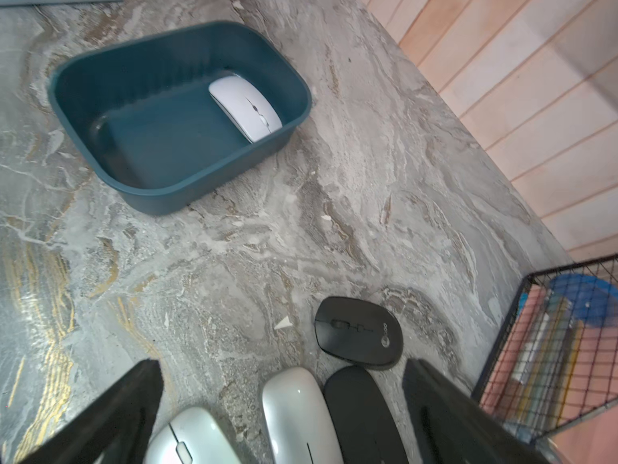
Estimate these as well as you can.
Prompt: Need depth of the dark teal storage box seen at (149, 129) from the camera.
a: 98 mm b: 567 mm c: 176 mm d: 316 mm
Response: d

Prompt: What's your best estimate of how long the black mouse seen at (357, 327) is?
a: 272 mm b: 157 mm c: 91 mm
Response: c

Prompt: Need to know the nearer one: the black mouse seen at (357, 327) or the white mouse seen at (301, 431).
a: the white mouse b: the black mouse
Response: a

